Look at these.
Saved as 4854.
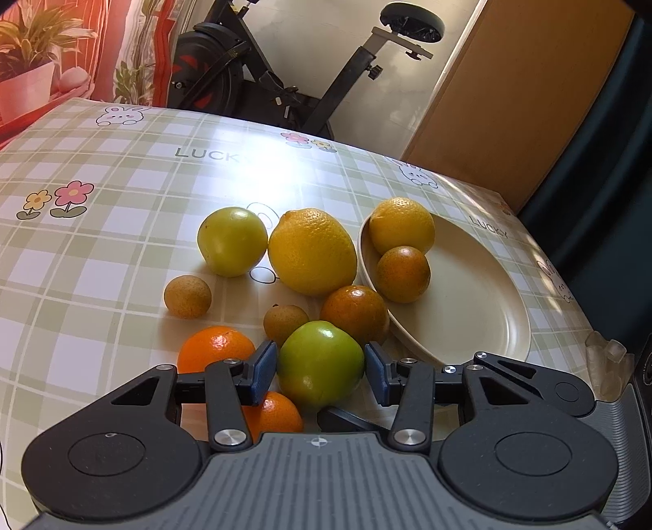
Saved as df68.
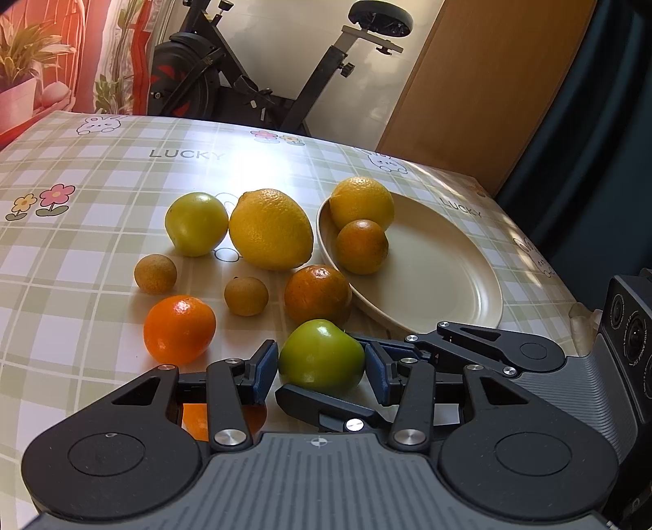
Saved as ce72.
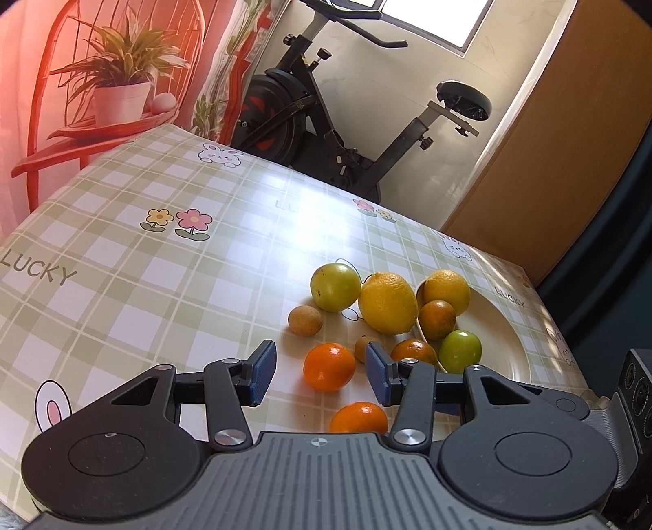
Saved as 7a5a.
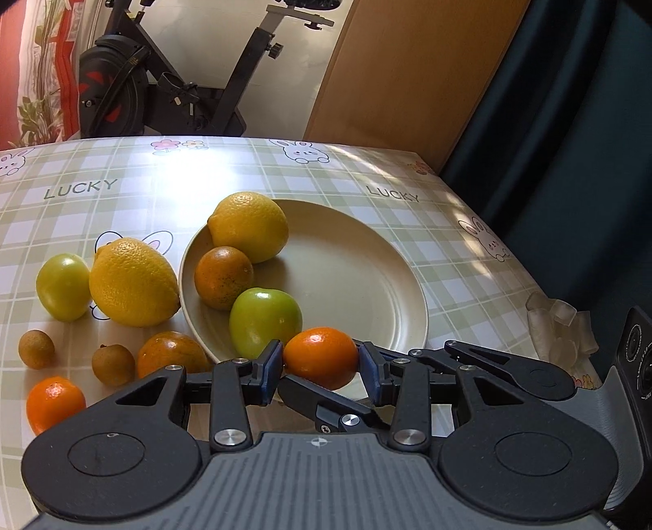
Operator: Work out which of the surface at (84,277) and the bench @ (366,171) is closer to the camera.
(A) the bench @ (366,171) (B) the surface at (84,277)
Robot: B
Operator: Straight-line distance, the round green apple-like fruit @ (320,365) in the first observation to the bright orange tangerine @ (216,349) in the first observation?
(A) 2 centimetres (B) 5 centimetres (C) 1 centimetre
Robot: B
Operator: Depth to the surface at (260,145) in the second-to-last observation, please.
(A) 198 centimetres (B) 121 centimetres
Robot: B
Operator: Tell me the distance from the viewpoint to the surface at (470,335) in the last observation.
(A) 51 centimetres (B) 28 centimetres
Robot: B
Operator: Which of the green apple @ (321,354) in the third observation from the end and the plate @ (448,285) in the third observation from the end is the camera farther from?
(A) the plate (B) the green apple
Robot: A
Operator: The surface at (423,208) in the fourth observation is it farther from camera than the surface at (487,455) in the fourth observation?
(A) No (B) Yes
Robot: B
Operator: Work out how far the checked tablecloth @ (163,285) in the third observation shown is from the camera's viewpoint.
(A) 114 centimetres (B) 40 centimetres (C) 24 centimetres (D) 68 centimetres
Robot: C
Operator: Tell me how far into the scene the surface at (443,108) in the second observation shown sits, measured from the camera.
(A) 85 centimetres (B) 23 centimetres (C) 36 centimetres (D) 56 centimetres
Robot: D
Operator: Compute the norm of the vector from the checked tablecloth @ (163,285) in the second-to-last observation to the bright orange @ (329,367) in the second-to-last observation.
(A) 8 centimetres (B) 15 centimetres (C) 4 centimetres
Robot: B
